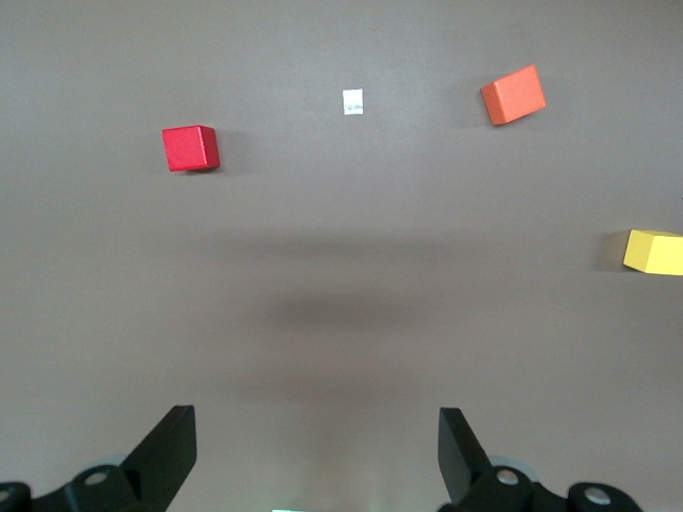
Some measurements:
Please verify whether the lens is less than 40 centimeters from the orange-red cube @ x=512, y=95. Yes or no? No
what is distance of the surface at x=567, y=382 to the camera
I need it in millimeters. Depth: 613 millimeters.
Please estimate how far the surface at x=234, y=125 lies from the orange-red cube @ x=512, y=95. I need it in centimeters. Looks like 34 centimeters.
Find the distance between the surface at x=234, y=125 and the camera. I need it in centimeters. Depth: 53 centimeters.
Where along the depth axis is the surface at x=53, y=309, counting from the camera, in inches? Somewhere near 23 inches.
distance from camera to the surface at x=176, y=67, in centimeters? The camera is 51 centimeters from the surface at x=176, y=67.
